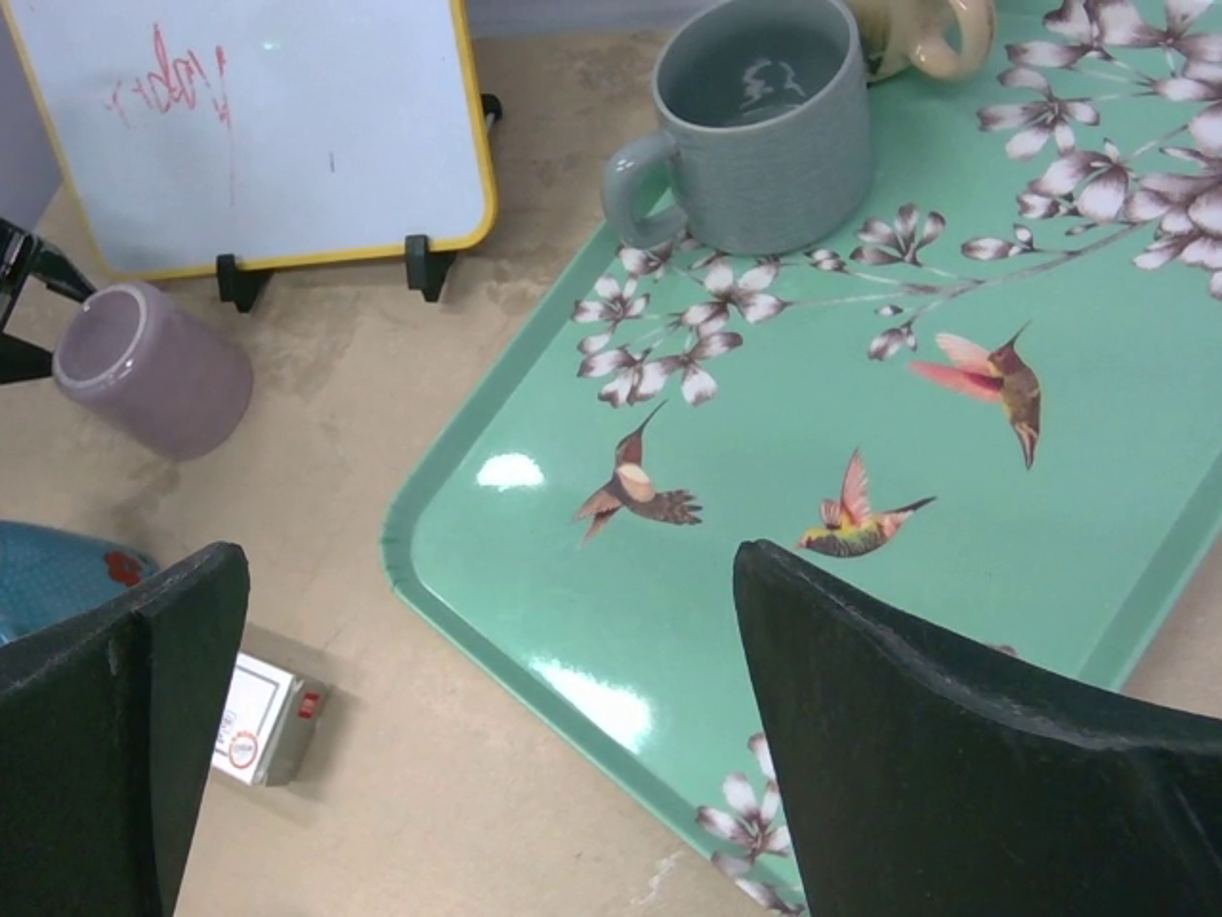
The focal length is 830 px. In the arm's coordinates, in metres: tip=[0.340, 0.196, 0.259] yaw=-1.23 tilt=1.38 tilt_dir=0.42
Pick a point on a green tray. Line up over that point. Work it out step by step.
Green tray: at (1047, 554)
Spot straight below the gripper: (720, 749)
Offset right in the image ≈ 0.138 m
Offset up in the image ≈ 0.066 m
Image right, in the arm's axes = (cos(yaw), sin(yaw)) = (cos(-1.23), sin(-1.23)) = (0.334, -0.942)
Image up, in the arm's axes = (-sin(yaw), cos(yaw)) = (0.942, 0.334)
Move = offset right × image right + offset up × image up = 0.138 × (0.334, -0.942) + 0.066 × (0.942, 0.334) = (0.108, -0.108) m
Goal = tip + move = (0.340, 0.196) + (0.108, -0.108) = (0.448, 0.088) m
Length of the move = √(0.108² + (-0.108)²) = 0.153 m
Lined up already (within 0.02 m)? 0.153 ≥ 0.02, so no
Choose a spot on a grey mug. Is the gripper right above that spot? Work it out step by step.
Grey mug: at (760, 142)
Spot straight below the gripper: (720, 749)
Offset right in the image ≈ 0.061 m
Offset up in the image ≈ 0.239 m
Image right, in the arm's axes = (cos(yaw), sin(yaw)) = (cos(-1.23), sin(-1.23)) = (0.334, -0.942)
Image up, in the arm's axes = (-sin(yaw), cos(yaw)) = (0.942, 0.334)
Move = offset right × image right + offset up × image up = 0.061 × (0.334, -0.942) + 0.239 × (0.942, 0.334) = (0.246, 0.022) m
Goal = tip + move = (0.340, 0.196) + (0.246, 0.022) = (0.586, 0.218) m
Length of the move = √(0.246² + 0.022²) = 0.247 m
Lined up (within 0.02 m)? 0.247 ≥ 0.02, so no
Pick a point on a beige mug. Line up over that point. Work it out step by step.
Beige mug: at (890, 48)
Spot straight below the gripper: (720, 749)
Offset right in the image ≈ 0.128 m
Offset up in the image ≈ 0.310 m
Image right, in the arm's axes = (cos(yaw), sin(yaw)) = (cos(-1.23), sin(-1.23)) = (0.334, -0.942)
Image up, in the arm's axes = (-sin(yaw), cos(yaw)) = (0.942, 0.334)
Move = offset right × image right + offset up × image up = 0.128 × (0.334, -0.942) + 0.310 × (0.942, 0.334) = (0.335, -0.017) m
Goal = tip + move = (0.340, 0.196) + (0.335, -0.017) = (0.675, 0.179) m
Length of the move = √(0.335² + (-0.017)²) = 0.335 m
Lined up already (within 0.02 m)? 0.335 ≥ 0.02, so no
